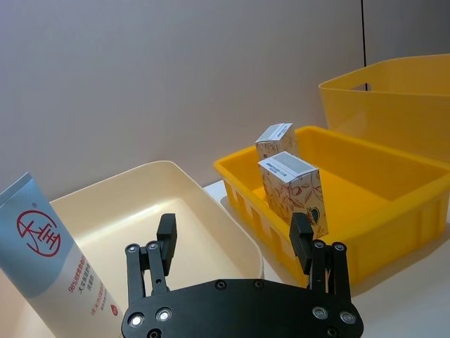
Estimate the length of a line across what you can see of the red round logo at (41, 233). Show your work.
True size ≈ 3.7 cm
Opposite edges: (21, 214), (58, 250)
Size in pixels = √((58 − 21)² + (250 − 214)²) = 52 px
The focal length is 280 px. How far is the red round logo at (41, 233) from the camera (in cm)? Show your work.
Depth = focal length × true size ÷ size in pixels = 280 × 3.7 ÷ 52 = 19.9 cm
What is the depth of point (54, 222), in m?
0.220
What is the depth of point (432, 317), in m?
0.215
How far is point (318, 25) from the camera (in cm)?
50.2
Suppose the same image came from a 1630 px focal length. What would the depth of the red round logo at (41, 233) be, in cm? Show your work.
Depth = focal length × true size ÷ size in pixels = 1630 × 3.7 ÷ 52 = 116.0 cm
